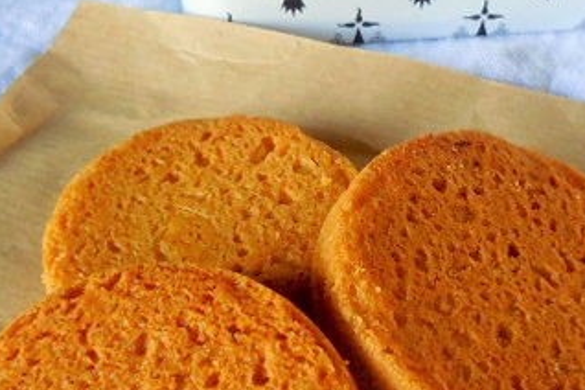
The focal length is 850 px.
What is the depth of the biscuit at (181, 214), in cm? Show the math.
Edges: (58, 196), (334, 204)
Actual span ≈ 5.2 cm
Apparent span = √((334 − 58)² + (204 − 196)²) = 276 px
Distance from the camera = focal length × actual span / apparent span = 850 × 5.2 / 276 = 16.0 cm
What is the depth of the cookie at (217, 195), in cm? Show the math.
Edges: (55, 202), (332, 206)
Actual span ≈ 5.3 cm
Apparent span = √((332 − 55)² + (206 − 202)²) = 277 px
Distance from the camera = focal length × actual span / apparent span = 850 × 5.3 / 277 = 16.3 cm
